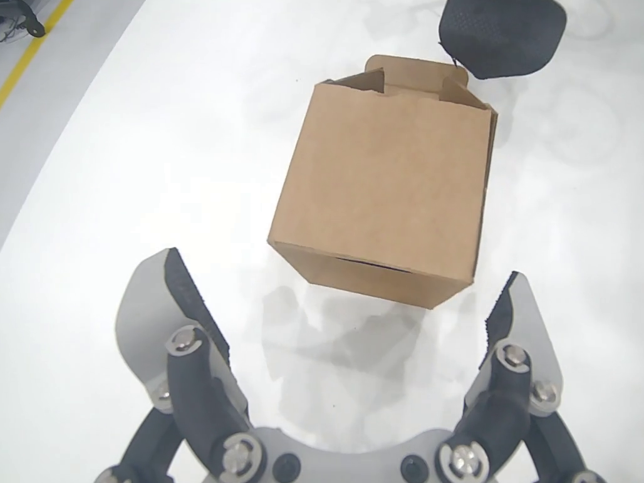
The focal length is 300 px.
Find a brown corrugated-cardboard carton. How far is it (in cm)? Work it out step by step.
Position in the image: (380, 205)
Endpoints: (293, 155), (484, 196)
Size in pixels = √((484 - 293)² + (196 - 155)²) = 195 px
Actual size ≈ 8.1 cm
Distance from the camera = focal length × actual size / size in pixels = 300 × 8.1 / 195 = 12.5 cm
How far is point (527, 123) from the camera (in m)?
0.218
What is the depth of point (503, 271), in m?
0.188
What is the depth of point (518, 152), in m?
0.211
